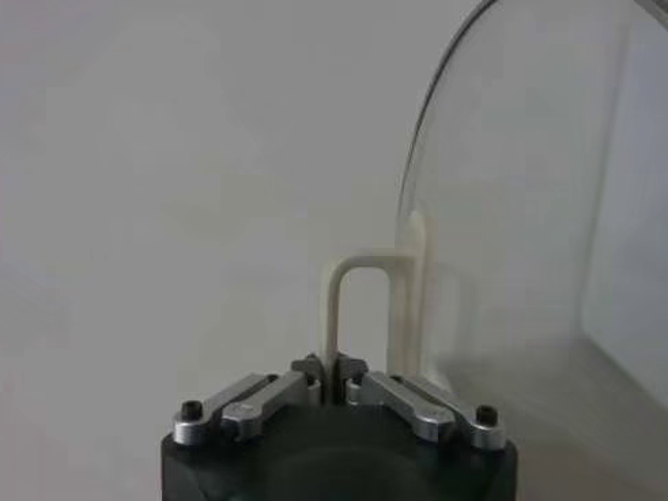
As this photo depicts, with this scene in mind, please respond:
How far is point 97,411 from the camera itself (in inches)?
25.78

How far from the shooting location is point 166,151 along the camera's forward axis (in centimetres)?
52.6

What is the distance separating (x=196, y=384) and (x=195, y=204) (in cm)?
27.0

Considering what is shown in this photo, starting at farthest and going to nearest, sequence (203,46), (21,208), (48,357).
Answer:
(48,357), (21,208), (203,46)

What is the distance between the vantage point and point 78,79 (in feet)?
1.61

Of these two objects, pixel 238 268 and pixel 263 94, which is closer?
pixel 263 94

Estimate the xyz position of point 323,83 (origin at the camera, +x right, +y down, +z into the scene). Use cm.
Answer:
(-1.3, -19.0, 51.0)

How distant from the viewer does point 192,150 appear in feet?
1.73

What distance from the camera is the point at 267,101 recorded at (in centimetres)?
51.4

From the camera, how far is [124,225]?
558mm

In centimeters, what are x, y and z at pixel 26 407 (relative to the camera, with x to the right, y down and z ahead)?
(-46.8, 23.9, 64.8)

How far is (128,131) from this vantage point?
0.51 metres

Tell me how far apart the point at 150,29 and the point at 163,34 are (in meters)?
0.01

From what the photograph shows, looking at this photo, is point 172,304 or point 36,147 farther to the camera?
point 172,304

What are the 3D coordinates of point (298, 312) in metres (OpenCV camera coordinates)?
(-0.049, 0.085, 0.613)

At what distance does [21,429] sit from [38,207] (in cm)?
36.9

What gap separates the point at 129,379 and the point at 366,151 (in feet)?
1.54

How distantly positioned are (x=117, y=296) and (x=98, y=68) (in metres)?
0.29

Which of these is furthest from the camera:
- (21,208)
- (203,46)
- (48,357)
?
(48,357)

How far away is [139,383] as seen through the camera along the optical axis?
0.65 metres

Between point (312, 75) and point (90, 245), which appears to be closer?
point (312, 75)

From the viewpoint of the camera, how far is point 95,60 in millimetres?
484

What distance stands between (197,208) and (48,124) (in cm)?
19.7
